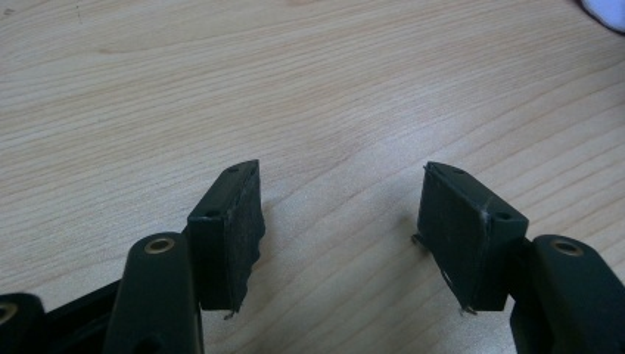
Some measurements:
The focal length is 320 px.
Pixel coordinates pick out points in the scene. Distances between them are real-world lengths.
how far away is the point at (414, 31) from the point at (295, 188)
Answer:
0.099 metres.
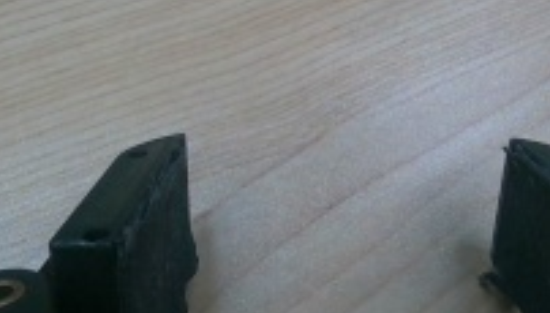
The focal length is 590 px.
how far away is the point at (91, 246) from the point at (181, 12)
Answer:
0.081 metres.
